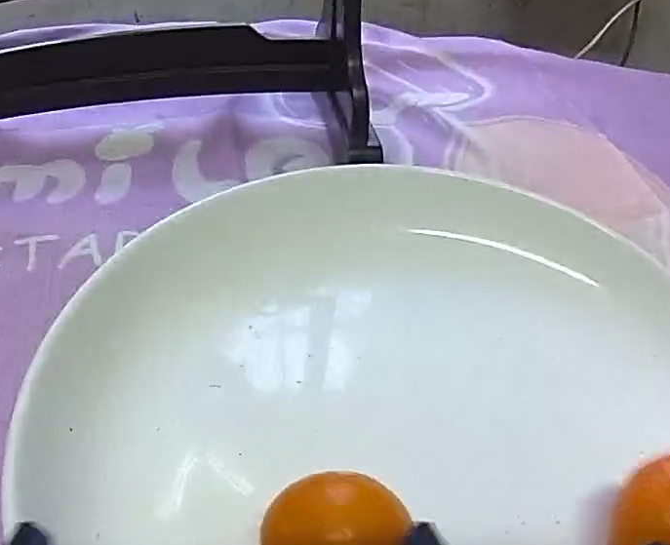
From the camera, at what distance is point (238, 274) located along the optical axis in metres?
0.220

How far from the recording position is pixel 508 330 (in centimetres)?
22.9

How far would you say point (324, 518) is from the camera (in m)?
0.127

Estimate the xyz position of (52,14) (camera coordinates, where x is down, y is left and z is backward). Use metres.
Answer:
(-0.437, 0.425, -0.828)

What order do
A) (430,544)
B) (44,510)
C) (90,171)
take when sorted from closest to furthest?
(430,544) < (44,510) < (90,171)

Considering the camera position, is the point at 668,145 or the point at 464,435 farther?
the point at 668,145

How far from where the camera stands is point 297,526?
127 mm

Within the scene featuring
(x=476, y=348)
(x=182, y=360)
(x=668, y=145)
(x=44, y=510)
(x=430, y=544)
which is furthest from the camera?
(x=668, y=145)

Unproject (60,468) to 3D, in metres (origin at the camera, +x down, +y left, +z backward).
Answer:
(0.052, 0.073, -0.143)

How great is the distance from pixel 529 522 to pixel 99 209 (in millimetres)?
220

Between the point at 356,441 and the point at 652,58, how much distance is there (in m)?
1.110

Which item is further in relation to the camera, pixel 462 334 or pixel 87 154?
pixel 87 154

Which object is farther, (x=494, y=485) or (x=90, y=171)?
(x=90, y=171)

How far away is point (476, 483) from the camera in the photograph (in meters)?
0.176

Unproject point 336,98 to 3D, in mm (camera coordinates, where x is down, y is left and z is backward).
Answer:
(-94, -3, -315)

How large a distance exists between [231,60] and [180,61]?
0.027m

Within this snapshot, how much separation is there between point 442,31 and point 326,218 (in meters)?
0.847

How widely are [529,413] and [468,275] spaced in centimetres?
6.6

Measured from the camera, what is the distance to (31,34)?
0.400 m

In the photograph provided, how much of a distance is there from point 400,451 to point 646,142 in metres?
0.304

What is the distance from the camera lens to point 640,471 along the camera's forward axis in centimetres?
15.8

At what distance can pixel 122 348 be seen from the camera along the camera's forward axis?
0.183m

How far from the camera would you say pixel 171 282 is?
204mm
